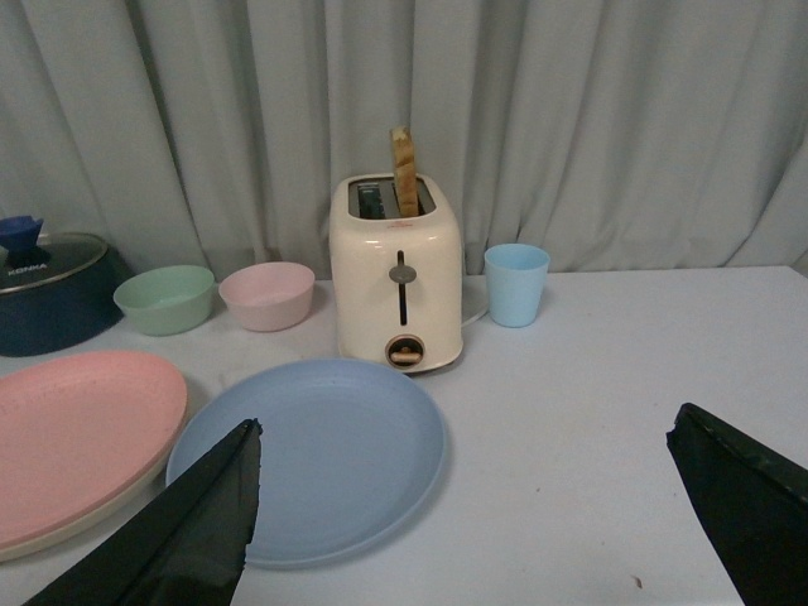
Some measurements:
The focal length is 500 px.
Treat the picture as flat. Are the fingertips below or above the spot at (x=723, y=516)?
Above
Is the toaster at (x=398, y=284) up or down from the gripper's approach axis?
Down
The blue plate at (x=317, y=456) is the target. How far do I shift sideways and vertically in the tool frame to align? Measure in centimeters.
8.5 cm left, 26.1 cm down
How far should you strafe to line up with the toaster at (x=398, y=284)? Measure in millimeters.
15 mm left
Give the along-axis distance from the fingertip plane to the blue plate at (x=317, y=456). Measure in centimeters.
Approx. 23.9 cm
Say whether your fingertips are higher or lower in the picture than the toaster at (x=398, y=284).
Lower
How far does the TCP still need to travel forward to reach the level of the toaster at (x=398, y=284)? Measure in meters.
Approx. 0.348 m
